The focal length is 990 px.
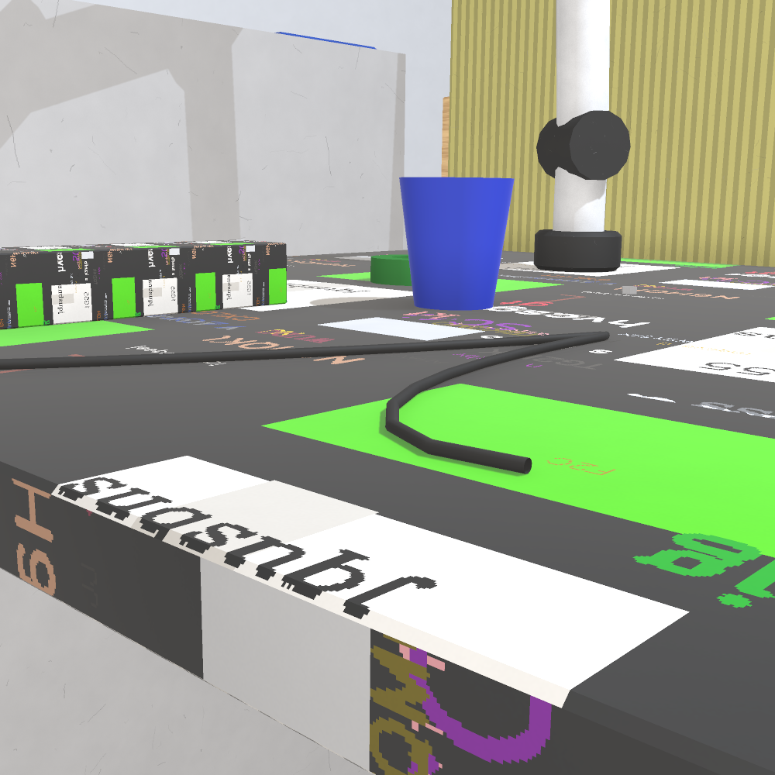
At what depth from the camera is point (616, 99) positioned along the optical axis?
3.486 ft

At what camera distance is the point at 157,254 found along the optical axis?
538 mm

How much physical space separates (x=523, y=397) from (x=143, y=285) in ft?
0.89

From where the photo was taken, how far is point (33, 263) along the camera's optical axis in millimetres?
489

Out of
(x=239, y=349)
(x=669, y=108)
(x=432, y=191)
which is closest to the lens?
(x=239, y=349)

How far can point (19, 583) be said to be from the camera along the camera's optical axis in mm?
967

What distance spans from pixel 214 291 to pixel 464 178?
0.16 metres

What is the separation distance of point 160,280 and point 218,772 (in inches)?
33.21

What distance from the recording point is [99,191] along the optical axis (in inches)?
38.21

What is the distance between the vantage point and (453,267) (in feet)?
1.89

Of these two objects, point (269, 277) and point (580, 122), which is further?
point (580, 122)

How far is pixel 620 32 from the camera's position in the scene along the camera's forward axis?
104.9 centimetres

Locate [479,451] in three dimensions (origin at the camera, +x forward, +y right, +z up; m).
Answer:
(0.252, 0.023, -0.016)

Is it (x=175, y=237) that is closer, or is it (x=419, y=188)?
(x=419, y=188)

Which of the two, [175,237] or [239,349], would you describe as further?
[175,237]

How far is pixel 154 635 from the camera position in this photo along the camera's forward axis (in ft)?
0.69

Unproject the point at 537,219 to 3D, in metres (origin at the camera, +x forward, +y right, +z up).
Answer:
(1.151, 0.175, 0.195)

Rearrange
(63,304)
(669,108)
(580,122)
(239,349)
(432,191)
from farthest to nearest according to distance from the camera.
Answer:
(669,108) → (580,122) → (432,191) → (63,304) → (239,349)

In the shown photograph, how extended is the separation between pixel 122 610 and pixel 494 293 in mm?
413

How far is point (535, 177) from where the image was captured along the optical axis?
3.756 ft

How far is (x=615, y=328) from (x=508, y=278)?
0.966 feet

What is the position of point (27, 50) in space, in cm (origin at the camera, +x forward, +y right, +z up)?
(89.8, -32.7, 30.6)

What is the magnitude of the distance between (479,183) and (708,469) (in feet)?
1.11
